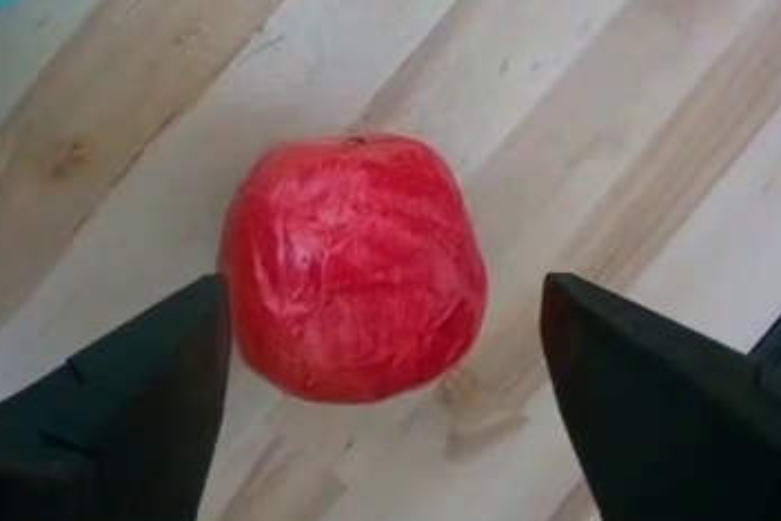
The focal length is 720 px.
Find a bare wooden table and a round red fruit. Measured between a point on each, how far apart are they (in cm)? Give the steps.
Bare wooden table: at (677, 34), depth: about 26.4 cm
Round red fruit: at (356, 269), depth: about 17.8 cm
Offset across the image: about 14.4 cm
Depth offset = 26.4 - 17.8 = 8.6 cm
Distance = sqrt(offset across the image^2 + depth offset^2) = sqrt(14.4^2 + 8.6^2) = 16.8 cm
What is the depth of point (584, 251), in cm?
27.0
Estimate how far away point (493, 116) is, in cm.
25.6
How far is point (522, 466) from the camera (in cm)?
27.9
